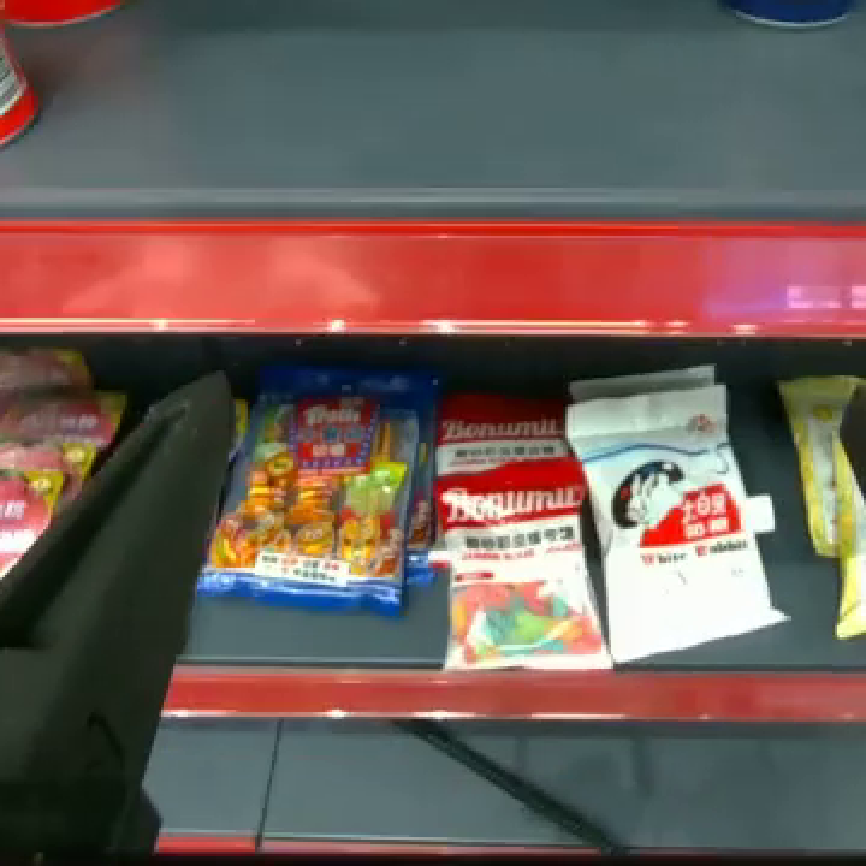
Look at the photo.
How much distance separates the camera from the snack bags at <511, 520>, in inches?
Approximately 24.8 in
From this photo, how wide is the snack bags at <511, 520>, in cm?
Approximately 10.4 cm
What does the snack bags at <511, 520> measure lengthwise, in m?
Approximately 0.165 m
